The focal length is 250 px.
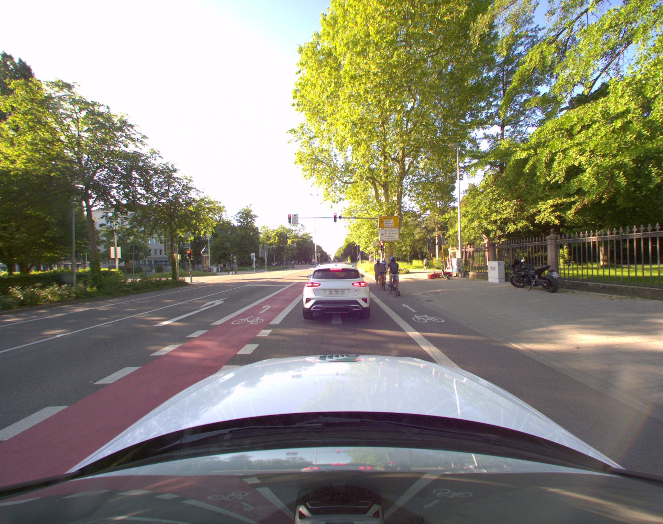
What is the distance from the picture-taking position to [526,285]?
9783 mm

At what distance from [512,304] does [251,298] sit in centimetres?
951

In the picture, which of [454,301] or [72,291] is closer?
[454,301]

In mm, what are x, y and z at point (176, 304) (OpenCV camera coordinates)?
(-6159, 1676, 9544)

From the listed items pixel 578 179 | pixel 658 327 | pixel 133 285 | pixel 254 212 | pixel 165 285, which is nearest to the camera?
pixel 658 327

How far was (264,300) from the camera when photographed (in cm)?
1016

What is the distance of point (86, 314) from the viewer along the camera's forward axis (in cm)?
836

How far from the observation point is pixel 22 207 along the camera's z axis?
15.6 metres

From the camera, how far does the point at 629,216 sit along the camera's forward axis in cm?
2002

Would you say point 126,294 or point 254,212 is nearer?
point 126,294

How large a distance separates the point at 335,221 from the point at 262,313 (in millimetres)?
15907

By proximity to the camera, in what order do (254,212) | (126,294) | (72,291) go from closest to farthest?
(72,291), (126,294), (254,212)

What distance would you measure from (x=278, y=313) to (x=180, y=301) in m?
5.79

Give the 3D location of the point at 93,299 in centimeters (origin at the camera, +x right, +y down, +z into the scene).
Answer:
(-1277, 204, 1305)

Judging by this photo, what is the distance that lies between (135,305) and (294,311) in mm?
7251

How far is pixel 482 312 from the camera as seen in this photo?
6.92 meters

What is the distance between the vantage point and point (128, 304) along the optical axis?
1033cm

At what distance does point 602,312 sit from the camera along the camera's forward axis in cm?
582

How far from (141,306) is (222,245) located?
53.9 metres

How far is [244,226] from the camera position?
62.3 metres

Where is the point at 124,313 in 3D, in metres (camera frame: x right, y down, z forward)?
(-6.91, 1.71, 8.08)

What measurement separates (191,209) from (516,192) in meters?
24.4
